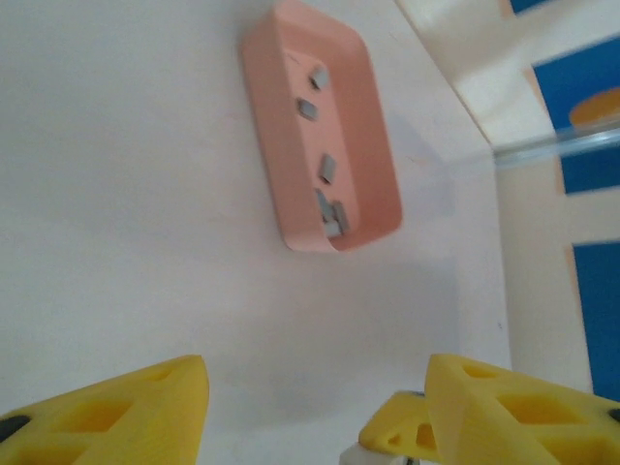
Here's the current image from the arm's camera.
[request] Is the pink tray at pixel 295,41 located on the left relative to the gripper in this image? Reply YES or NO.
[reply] YES
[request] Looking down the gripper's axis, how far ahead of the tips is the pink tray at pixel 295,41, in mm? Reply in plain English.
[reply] The fingertips would draw level with the pink tray at pixel 295,41 after a forward move of 280 millimetres.
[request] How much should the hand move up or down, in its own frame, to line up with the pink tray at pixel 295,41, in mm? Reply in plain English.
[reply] The TCP, moving up or down in gripper coordinates to center on the pink tray at pixel 295,41, needs to go 78 millimetres up.
